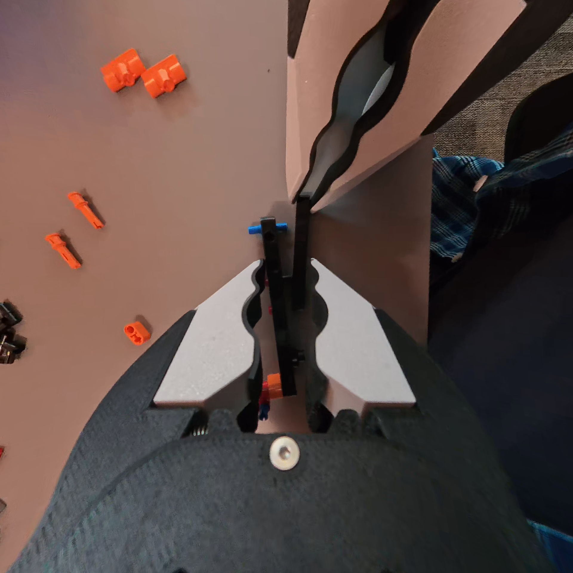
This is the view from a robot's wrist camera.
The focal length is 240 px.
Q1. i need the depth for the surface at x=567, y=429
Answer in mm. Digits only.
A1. 92

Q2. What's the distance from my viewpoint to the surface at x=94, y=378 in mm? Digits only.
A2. 165

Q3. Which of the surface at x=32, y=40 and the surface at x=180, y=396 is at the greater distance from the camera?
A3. surface at x=32, y=40

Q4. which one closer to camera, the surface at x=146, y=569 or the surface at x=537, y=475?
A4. surface at x=146, y=569

